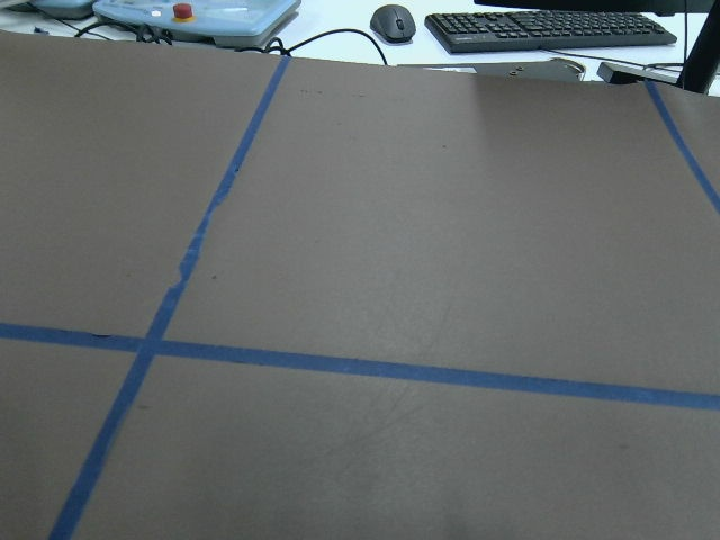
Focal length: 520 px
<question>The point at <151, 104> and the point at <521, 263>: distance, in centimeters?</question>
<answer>37</answer>
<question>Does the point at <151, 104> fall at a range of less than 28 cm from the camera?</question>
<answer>No</answer>
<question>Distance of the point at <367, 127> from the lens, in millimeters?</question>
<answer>482</answer>
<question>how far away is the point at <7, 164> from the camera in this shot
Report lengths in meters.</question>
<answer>0.41</answer>
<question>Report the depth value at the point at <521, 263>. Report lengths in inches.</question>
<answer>14</answer>
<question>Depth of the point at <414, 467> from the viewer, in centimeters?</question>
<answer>26</answer>
